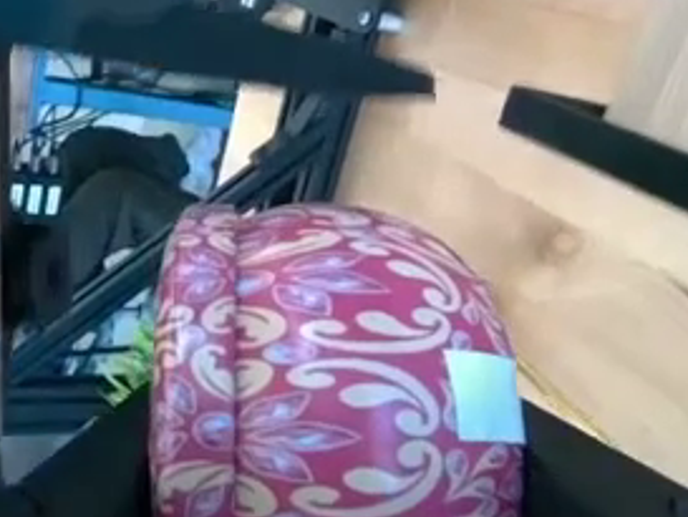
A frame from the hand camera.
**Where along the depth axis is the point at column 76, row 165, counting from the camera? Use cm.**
I'd estimate 194.8 cm.

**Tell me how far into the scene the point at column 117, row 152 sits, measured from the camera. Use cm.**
Roughly 205.9 cm from the viewpoint.

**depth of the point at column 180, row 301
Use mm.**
82 mm from the camera.

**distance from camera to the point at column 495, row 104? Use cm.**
47.5 cm.

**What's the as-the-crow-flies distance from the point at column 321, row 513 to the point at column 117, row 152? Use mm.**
2089 mm or so.

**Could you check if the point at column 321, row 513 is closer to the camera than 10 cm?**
Yes

